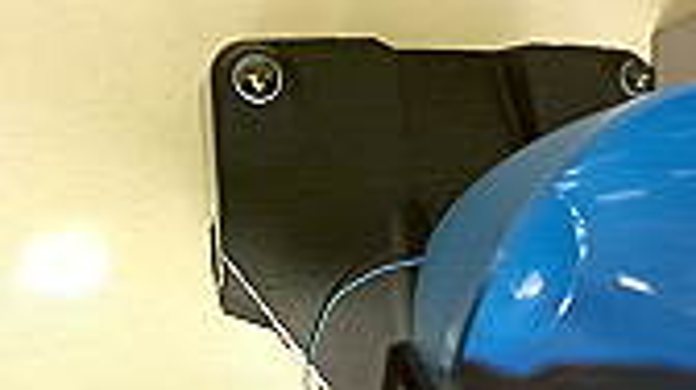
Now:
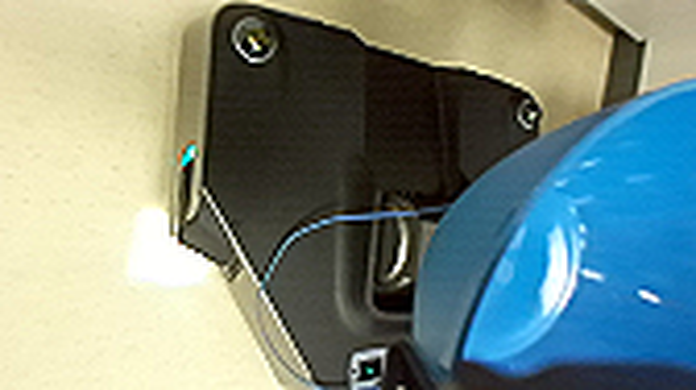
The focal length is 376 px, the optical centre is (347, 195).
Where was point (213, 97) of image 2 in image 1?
[221, 152]
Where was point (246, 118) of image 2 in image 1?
[261, 167]
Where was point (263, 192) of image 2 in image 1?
[292, 251]
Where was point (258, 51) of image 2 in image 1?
[264, 89]
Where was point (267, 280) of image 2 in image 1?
[313, 351]
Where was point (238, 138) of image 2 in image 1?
[255, 193]
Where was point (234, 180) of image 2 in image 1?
[257, 242]
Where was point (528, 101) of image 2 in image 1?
[630, 63]
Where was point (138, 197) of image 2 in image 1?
[198, 261]
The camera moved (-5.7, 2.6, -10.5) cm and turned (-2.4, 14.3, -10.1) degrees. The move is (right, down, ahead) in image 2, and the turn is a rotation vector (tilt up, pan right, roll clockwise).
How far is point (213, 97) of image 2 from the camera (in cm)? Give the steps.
Match in image 1: (221, 152)
Lens distortion: small
Corrected for the turn = (221, 152) rotated by (2.4, -14.3, 10.1) degrees = (116, 96)
Parallax in x = 116 - 213 = -97 px
Pixels from centre = 116 - 347 = -231 px
Depth = (focal length * move right - pixels from centre * move ahead) / parallax = (376 * (-5.7) - (-231) * (-10.5)) / (-97) = (-2143.2 - 2425.5) / (-97) = -4568.7 / (-97) = 47.1 cm
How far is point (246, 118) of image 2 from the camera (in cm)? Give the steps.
Match in image 1: (261, 167)
Lens distortion: small
Corrected for the turn = (261, 167) rotated by (2.4, -14.3, 10.1) degrees = (162, 123)
Parallax in x = 162 - 246 = -84 px
Pixels from centre = 162 - 347 = -185 px
Depth = (focal length * move right - pixels from centre * move ahead) / parallax = (376 * (-5.7) - (-185) * (-10.5)) / (-84) = (-2143.2 - 1942.5) / (-84) = -4085.7 / (-84) = 48.6 cm
